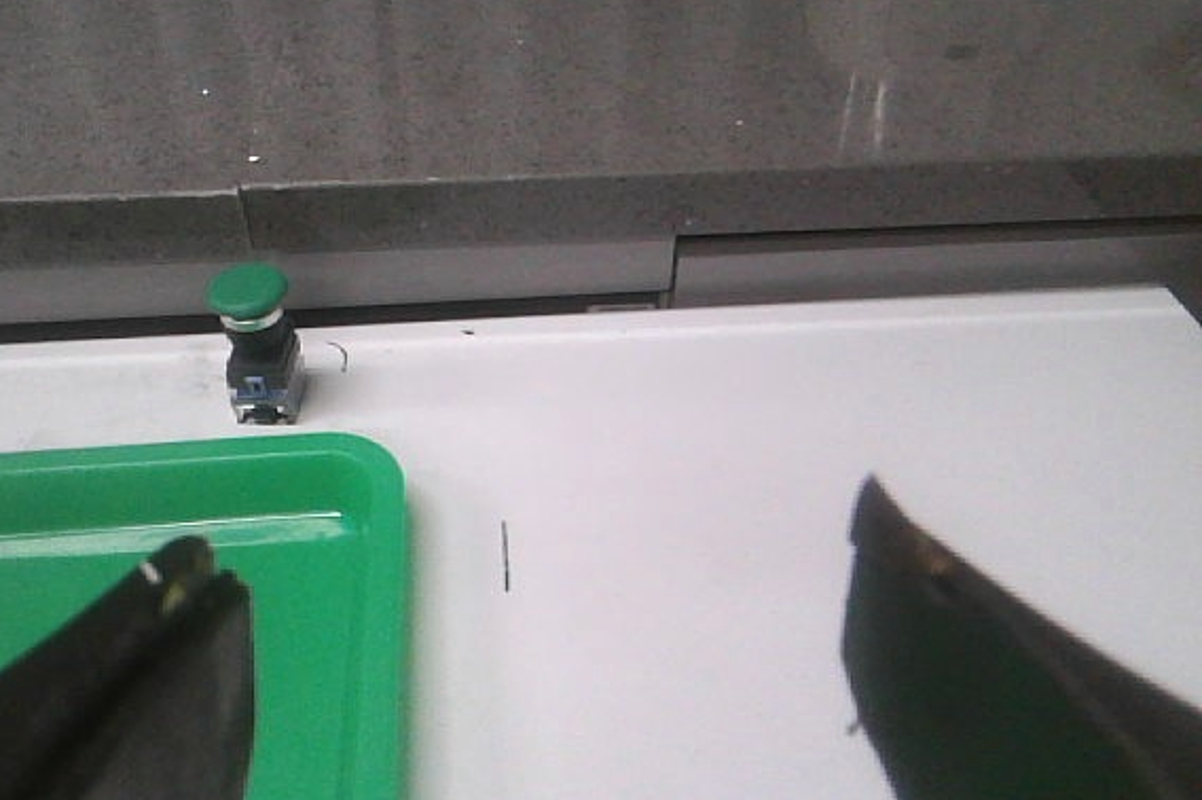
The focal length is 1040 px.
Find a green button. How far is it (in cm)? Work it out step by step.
Position in the image: (244, 291)
Endpoints: (208, 292), (284, 292)
Size in the image = 284 - 208 = 76 px
True size ≈ 3.6 cm
Distance from the camera = focal length · true size / size in the image = 1040 · 3.6 / 76 = 49.3 cm
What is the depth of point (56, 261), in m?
0.544
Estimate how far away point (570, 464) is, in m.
0.502
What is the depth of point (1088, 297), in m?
0.599
